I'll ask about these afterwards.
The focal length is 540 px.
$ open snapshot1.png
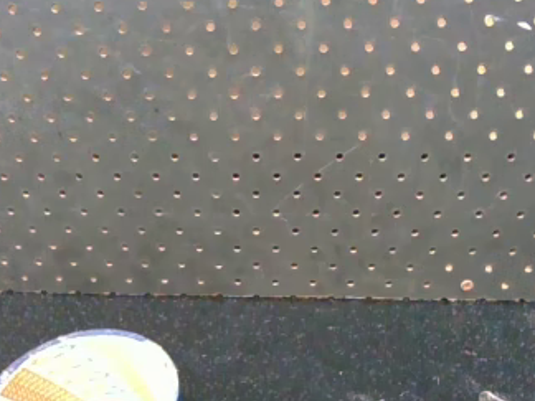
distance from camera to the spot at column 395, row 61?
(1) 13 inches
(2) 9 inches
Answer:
(1)
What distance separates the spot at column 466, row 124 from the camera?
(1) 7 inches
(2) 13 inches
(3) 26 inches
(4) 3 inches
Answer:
(2)
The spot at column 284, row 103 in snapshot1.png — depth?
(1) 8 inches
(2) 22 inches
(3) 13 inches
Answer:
(3)
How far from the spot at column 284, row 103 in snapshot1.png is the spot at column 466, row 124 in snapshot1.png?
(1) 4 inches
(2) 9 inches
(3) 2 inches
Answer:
(1)
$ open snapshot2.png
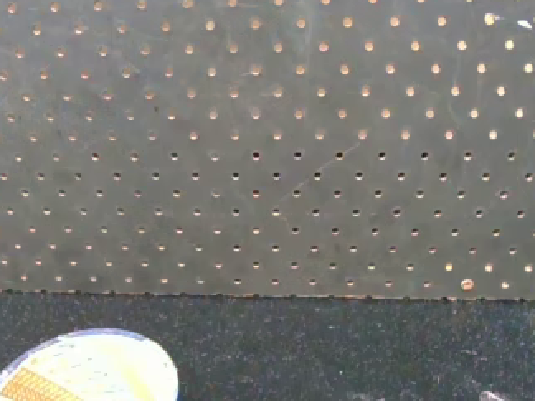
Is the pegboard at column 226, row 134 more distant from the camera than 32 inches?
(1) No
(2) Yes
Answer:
(1)
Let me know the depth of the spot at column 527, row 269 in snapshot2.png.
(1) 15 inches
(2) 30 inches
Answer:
(1)
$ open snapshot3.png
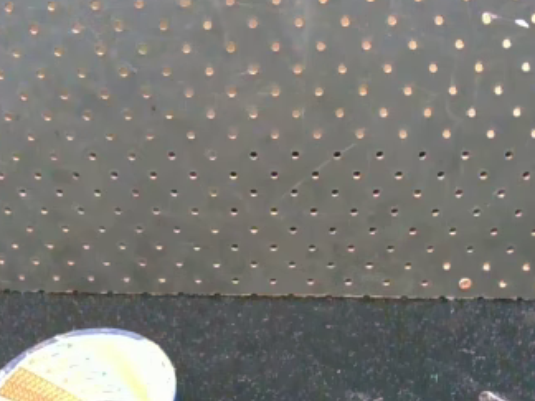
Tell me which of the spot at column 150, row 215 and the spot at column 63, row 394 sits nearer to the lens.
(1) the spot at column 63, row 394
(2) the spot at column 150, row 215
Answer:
(1)
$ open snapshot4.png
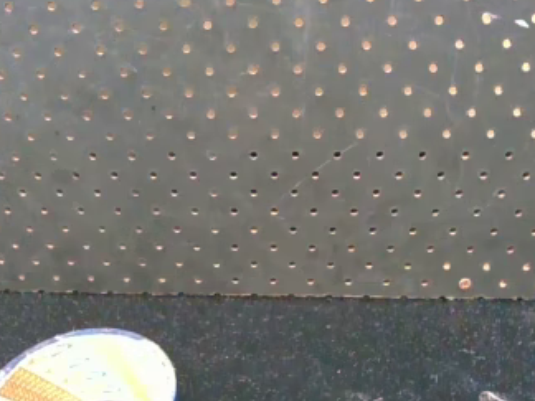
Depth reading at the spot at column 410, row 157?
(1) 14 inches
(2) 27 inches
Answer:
(1)
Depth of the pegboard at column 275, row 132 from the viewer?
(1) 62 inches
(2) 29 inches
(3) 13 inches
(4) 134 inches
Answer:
(3)
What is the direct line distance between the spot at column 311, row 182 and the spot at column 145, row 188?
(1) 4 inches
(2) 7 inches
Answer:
(1)
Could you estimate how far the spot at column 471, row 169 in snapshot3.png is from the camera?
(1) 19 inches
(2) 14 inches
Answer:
(2)
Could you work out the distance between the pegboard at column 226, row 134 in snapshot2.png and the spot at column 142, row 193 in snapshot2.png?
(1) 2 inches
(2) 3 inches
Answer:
(2)
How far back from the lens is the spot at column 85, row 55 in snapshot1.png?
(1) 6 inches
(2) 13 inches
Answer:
(2)
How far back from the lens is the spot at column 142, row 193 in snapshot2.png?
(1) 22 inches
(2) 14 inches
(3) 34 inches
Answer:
(2)
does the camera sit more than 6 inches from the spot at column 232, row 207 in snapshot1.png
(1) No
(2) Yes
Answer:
(2)
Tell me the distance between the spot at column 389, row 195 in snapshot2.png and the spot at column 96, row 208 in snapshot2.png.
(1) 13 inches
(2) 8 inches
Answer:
(2)
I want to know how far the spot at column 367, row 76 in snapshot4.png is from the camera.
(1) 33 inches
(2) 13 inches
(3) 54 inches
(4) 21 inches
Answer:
(2)
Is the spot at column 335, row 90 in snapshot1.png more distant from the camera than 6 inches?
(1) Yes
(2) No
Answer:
(1)
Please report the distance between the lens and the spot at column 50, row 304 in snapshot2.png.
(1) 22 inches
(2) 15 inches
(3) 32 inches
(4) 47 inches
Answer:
(2)
